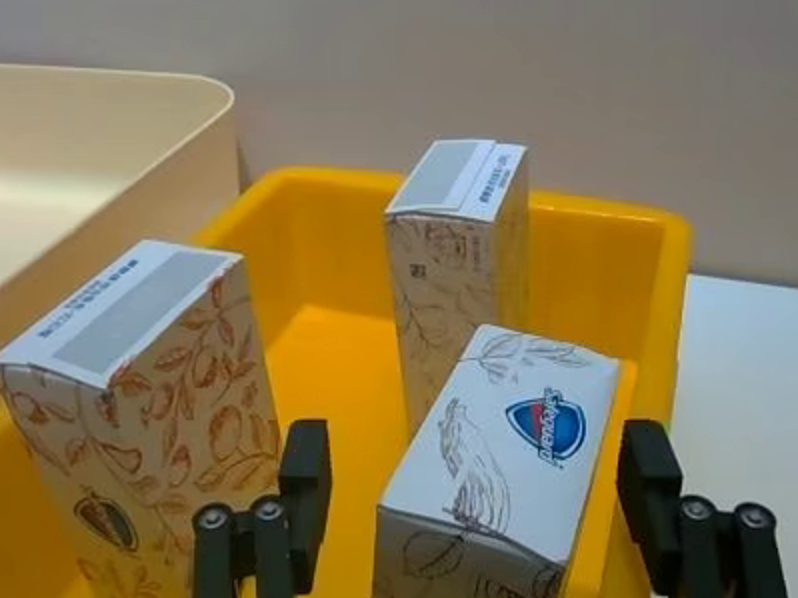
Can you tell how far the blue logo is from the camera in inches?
6.2 inches

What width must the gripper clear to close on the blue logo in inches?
0.5 inches

